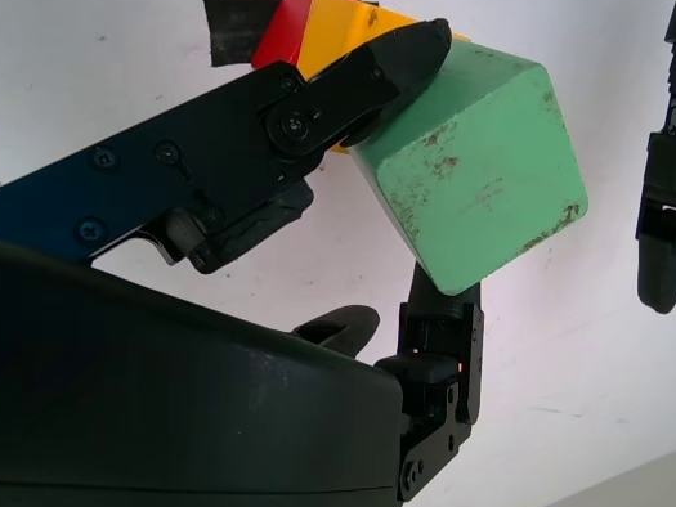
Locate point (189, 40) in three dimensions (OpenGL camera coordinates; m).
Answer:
(-0.066, 0.096, -0.229)

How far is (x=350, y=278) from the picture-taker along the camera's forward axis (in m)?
0.33

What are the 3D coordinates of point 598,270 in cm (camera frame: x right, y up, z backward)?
(22.6, -1.5, -42.8)

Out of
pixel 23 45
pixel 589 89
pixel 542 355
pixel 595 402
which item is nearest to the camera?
pixel 23 45

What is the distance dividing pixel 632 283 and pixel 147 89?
1.445 ft

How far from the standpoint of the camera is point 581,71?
1.033 feet

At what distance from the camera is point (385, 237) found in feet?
1.06

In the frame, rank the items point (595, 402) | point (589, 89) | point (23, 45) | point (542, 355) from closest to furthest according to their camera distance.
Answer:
point (23, 45)
point (589, 89)
point (542, 355)
point (595, 402)

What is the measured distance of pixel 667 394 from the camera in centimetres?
61.4

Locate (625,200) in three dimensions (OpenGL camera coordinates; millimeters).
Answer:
(231, 43, -394)

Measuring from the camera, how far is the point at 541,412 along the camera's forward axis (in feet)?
1.69

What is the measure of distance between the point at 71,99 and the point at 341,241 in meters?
0.16

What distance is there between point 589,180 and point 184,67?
29.2cm

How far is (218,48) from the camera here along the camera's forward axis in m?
0.23

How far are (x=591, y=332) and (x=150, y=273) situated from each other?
1.328ft

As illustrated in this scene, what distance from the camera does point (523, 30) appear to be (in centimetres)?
28.5

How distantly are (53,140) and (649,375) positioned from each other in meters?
0.63

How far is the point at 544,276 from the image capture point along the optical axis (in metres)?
0.41

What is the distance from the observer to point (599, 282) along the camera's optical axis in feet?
1.44

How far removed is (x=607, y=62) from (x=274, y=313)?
10.60 inches

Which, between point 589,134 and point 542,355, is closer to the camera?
point 589,134

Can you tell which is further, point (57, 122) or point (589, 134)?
point (589, 134)

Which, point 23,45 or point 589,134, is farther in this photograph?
point 589,134
